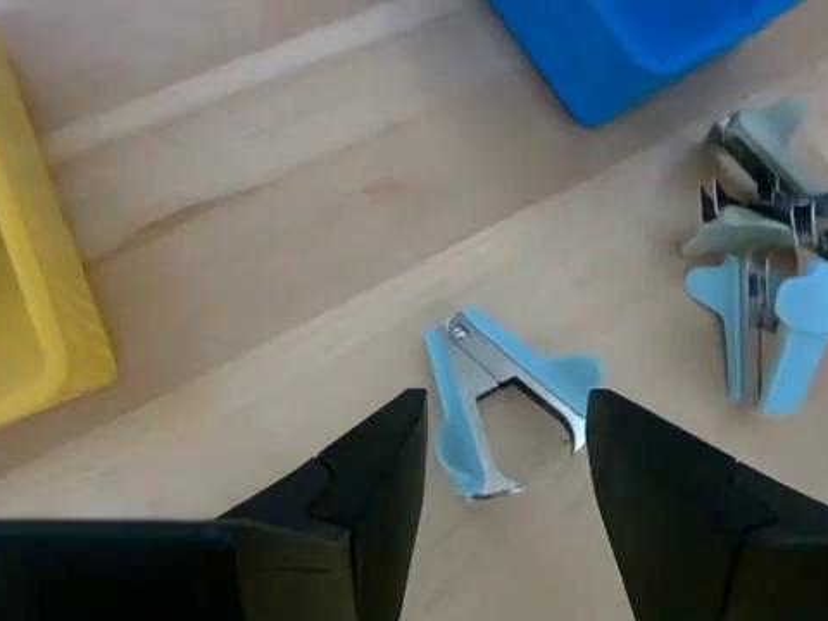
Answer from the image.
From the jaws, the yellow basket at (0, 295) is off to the left as seen in the photo.
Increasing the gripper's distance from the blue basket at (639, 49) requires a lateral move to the left.
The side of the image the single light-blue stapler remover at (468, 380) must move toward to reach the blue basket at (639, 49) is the right.
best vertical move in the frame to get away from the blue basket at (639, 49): down
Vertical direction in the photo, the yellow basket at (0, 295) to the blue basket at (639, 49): up.
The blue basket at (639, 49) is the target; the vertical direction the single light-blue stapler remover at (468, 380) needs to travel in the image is up.
